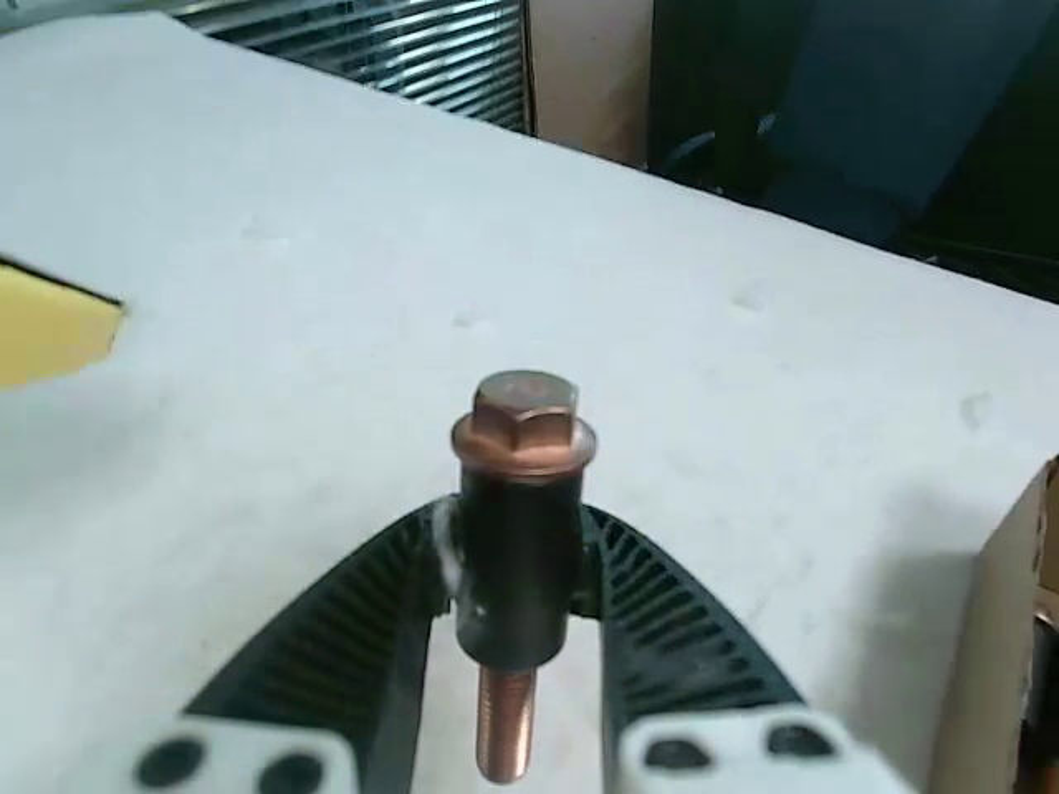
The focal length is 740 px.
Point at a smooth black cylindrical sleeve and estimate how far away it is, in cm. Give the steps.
Location: (518, 553)
Endpoints: (462, 570), (576, 572)
Size in pixels = sqrt((576 - 462)**2 + (572 - 570)**2) = 114 px
Real size ~ 1.8 cm
Depth = focal length * real size / size in pixels = 740 * 1.8 / 114 = 11.7 cm
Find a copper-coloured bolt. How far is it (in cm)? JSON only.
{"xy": [522, 422], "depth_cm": 10.6}
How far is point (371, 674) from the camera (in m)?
0.090
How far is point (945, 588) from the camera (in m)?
0.253
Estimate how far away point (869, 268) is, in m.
0.418
